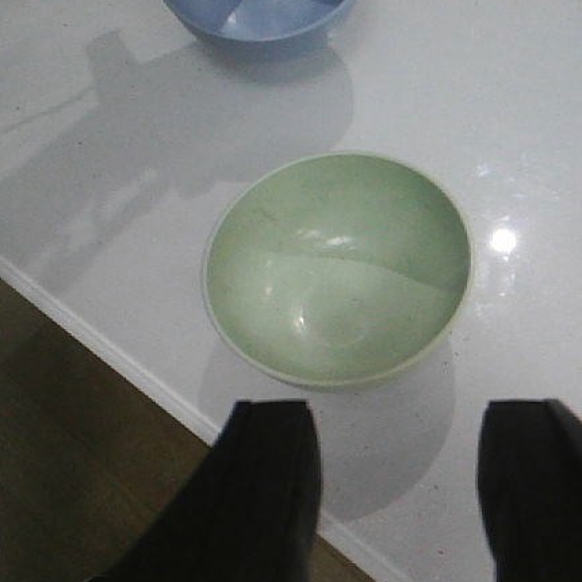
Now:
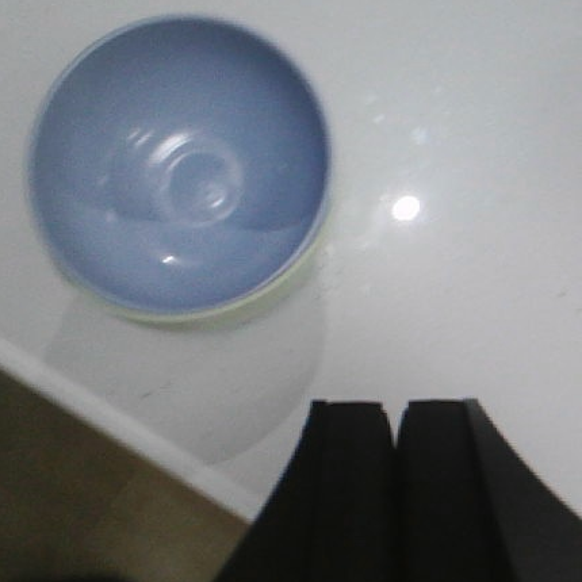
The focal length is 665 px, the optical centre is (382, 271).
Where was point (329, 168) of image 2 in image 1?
[472, 243]
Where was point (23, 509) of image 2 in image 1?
[134, 514]
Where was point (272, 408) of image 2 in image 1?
[402, 470]
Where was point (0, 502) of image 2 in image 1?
[114, 505]
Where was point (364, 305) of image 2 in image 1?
[494, 372]
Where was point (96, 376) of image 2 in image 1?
hidden
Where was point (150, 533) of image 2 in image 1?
hidden
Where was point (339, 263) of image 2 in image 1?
[469, 328]
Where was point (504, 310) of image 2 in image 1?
out of view
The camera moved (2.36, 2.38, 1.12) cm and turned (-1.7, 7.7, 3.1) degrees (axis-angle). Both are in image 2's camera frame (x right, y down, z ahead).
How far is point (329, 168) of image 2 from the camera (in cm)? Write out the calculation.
Same point in image 1: (472, 243)
Lens distortion: small
With the camera's turn undone = (472, 243) rotated by (1.7, -7.7, -3.1) degrees = (380, 221)
Disparity in y = 221 - 168 = 53 px
Pixels from centre = 221 - 271 = -50 px
Depth = (focal length × move down - pixels from centre × move ahead) / disparity = (665 × 2.38 - (-50) × 1.12) / 53 = (1582.7 - (-56)) / 53 = 1638.7 / 53 = 30.9 cm
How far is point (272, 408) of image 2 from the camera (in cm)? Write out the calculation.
Same point in image 1: (402, 470)
Lens distortion: small
With the camera's turn undone = (402, 470) rotated by (1.7, -7.7, -3.1) degrees = (323, 450)
Disparity in x = 323 - 272 = 51 px
Pixels from centre = 323 - 382 = -59 px
Depth = (focal length × move right - pixels from centre × move ahead) / disparity = (665 × 2.36 - (-59) × 1.12) / 51 = (1569.4 - (-66.08)) / 51 = 1635.48 / 51 = 32.1 cm
